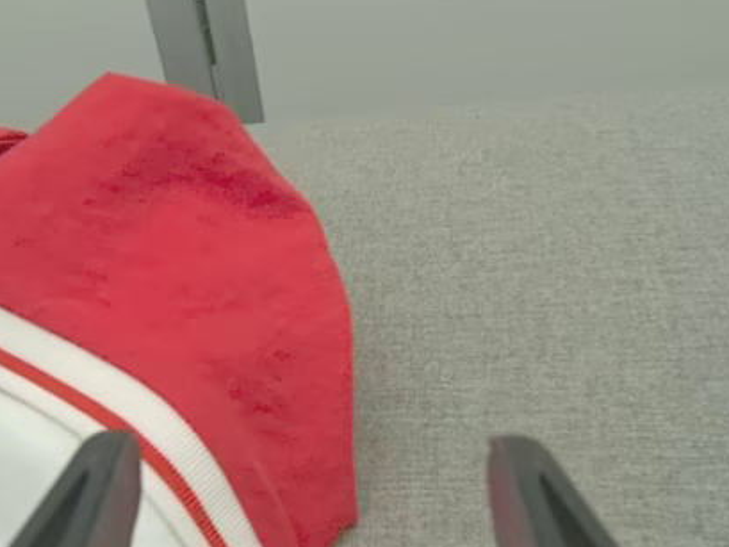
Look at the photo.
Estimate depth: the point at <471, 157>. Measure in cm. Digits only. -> 36.2
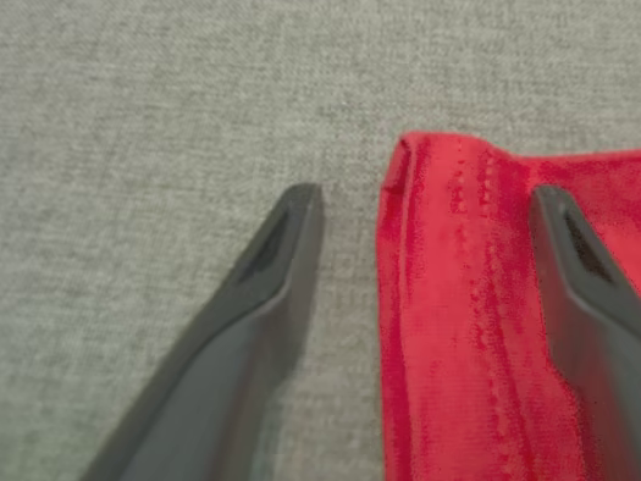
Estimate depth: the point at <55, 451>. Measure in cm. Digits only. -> 8.8
